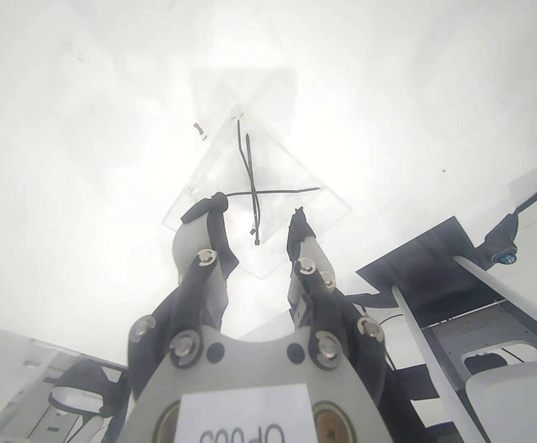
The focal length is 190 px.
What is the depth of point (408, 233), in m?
0.179
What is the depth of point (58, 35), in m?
0.110
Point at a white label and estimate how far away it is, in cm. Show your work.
Location: (273, 414)
Endpoints: (179, 413), (311, 413)
Apparent size = 311 − 179 = 132 px
True size ≈ 3.2 cm
Depth = focal length × true size ÷ apparent size = 190 × 3.2 ÷ 132 = 4.6 cm
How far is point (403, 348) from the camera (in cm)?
96.1
